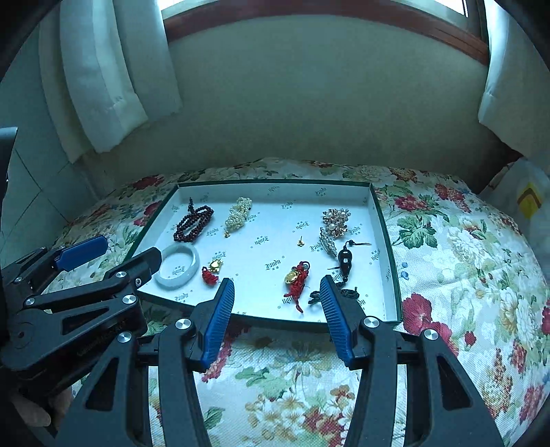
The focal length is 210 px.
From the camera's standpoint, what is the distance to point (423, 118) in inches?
15.01

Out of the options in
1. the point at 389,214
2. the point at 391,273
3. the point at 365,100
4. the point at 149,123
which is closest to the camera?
the point at 391,273

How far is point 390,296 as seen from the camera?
0.613 feet

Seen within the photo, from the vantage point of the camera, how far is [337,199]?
12.42 inches

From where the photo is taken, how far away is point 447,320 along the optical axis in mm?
165

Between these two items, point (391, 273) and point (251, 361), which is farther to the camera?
point (391, 273)

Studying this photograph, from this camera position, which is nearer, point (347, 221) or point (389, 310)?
point (389, 310)

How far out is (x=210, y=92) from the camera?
400 millimetres

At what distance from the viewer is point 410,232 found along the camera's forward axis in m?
0.263

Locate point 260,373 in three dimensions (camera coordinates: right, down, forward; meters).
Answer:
(-0.016, 0.135, 0.164)

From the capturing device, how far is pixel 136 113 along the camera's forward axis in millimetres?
306

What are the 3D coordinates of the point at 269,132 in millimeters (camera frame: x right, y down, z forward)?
(-19, -236, 471)

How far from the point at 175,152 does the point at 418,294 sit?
61.4 centimetres

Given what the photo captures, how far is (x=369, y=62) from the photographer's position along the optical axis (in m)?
0.318

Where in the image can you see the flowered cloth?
(464,275)

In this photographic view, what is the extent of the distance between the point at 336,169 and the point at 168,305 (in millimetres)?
387

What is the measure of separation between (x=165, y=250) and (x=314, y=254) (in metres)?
0.204

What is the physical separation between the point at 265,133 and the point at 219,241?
0.316m
